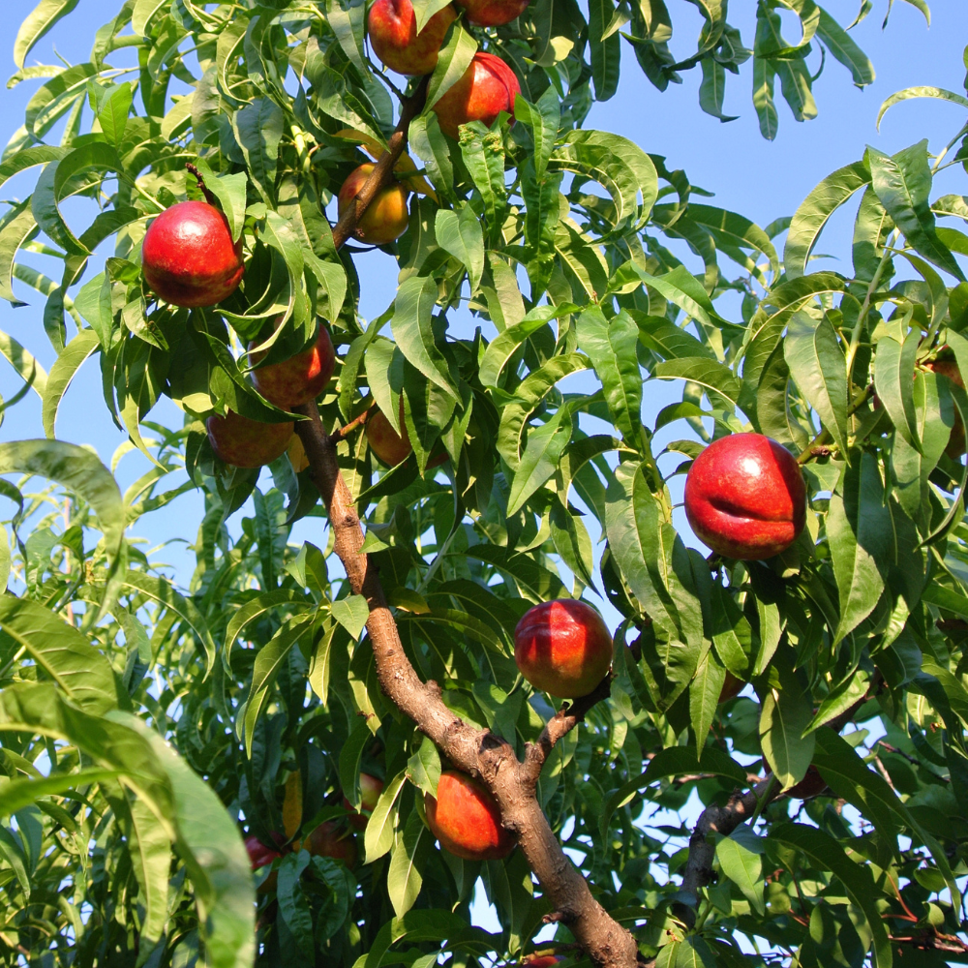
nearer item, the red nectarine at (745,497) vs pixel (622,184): the red nectarine at (745,497)
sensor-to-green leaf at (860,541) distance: 80 cm
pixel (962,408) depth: 80 cm
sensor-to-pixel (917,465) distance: 79 cm
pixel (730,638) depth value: 87 cm
